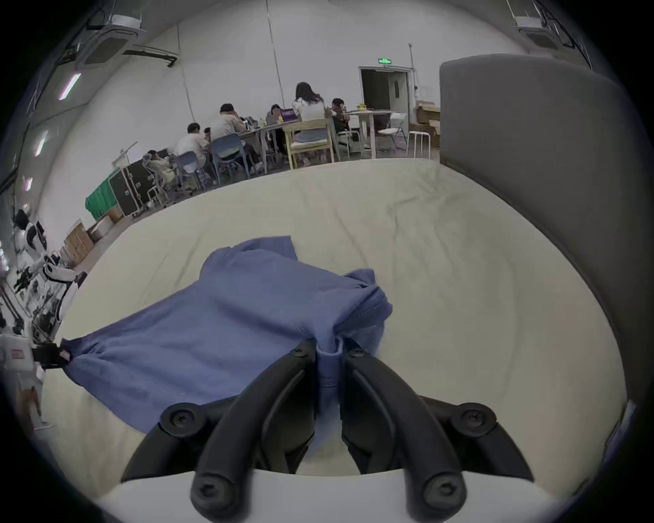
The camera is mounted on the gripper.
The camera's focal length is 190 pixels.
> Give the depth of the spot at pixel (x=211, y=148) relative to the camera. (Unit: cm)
roughly 201.0 centimetres
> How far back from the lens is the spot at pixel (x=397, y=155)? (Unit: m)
roughly 2.961 metres
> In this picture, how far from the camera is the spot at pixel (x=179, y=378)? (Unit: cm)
roughly 14.4 centimetres
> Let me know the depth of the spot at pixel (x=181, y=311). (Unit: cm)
roughly 22.0 centimetres
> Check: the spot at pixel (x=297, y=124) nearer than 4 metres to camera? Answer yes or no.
yes
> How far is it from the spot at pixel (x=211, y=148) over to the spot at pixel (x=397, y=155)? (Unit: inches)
roughly 117.0 inches
